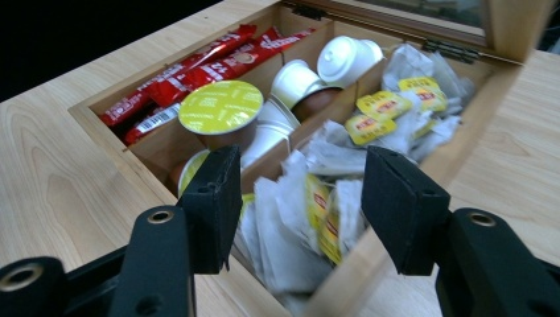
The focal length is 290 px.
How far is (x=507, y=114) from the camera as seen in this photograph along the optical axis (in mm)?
262

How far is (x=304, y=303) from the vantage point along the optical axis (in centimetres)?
11.3

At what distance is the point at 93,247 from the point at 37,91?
28.5 cm

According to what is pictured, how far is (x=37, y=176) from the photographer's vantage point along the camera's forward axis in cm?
27.2

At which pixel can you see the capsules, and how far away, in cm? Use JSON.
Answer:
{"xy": [221, 110], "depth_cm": 17.3}

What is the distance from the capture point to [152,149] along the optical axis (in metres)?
0.186

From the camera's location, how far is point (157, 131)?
183 millimetres

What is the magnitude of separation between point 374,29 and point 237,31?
0.121m

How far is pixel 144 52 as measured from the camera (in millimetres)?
420

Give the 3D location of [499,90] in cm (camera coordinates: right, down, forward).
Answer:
(13.6, -4.2, 17.5)

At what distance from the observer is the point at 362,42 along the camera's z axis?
8.97 inches

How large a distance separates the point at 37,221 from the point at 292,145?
22.8 centimetres

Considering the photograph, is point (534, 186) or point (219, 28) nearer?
point (534, 186)

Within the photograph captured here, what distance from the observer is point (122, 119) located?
20.7 centimetres

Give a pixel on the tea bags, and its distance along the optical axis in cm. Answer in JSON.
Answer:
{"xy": [311, 198], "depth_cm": 14.1}

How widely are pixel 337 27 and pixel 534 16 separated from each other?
144 millimetres

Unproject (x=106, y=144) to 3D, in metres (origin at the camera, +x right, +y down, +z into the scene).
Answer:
(-0.109, -0.009, 0.179)

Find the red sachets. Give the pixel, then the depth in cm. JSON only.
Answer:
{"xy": [198, 70], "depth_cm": 20.8}

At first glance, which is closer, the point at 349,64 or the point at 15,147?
the point at 349,64

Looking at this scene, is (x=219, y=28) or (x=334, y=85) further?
(x=219, y=28)
